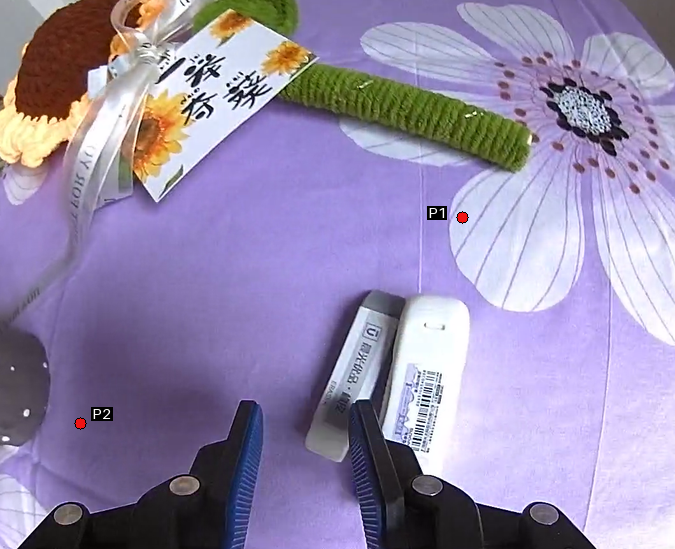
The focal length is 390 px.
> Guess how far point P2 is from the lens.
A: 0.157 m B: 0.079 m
A
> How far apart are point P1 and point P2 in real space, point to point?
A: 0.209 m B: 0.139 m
A
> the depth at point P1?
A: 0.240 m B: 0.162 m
B
